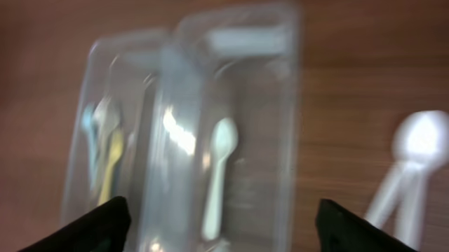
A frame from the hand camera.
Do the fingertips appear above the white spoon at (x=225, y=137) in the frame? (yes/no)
No.
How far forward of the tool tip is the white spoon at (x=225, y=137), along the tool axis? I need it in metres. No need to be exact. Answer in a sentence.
The forward offset of the white spoon at (x=225, y=137) from the gripper's fingertips along the approach axis is 0.21 m.
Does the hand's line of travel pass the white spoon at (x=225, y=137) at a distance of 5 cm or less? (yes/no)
no
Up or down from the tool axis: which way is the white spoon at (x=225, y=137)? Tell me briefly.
It's down in the gripper's frame.
